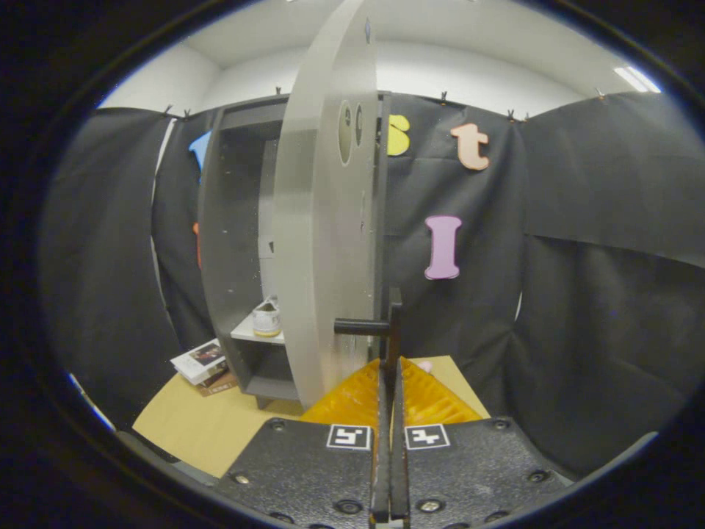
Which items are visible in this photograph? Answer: The photograph shows a grey cabinet, a small container, printed material, a table, colourful letters, black fabric and a gripper.
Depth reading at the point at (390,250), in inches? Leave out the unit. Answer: 38.3
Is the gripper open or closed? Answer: It appears to be nearly closed.
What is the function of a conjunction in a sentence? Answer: A conjunction connects words, phrases or clauses.
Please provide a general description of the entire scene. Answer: A grey cabinet with an open door stands on a light-coloured table, with a small container on an interior shelf and printed material beside the cabinet. Black fabric hangs behind it, decorated with colourful cut-out letters. A black gripper with orange parts and printed square markers occupies the foreground.
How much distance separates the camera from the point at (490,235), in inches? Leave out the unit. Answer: 38.2
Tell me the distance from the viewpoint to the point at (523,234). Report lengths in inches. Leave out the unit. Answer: 36.9
